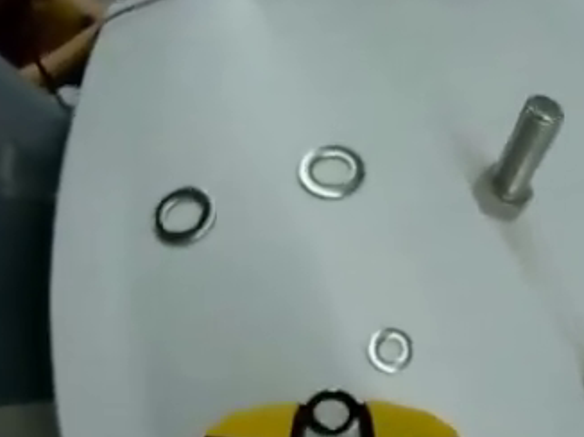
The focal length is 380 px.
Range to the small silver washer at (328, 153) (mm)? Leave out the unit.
207

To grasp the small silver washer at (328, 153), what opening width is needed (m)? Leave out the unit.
0.035

